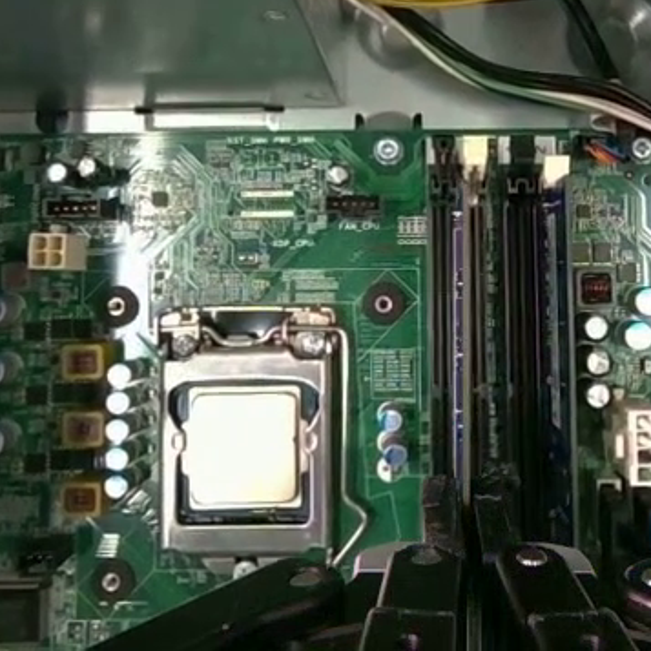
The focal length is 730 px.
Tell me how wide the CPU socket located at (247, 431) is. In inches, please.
1.8 inches
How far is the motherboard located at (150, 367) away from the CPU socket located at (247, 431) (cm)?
3.3 centimeters
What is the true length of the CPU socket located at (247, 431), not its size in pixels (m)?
0.066 meters
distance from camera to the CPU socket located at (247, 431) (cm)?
19.5 centimeters
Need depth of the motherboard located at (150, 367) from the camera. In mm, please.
200 millimeters
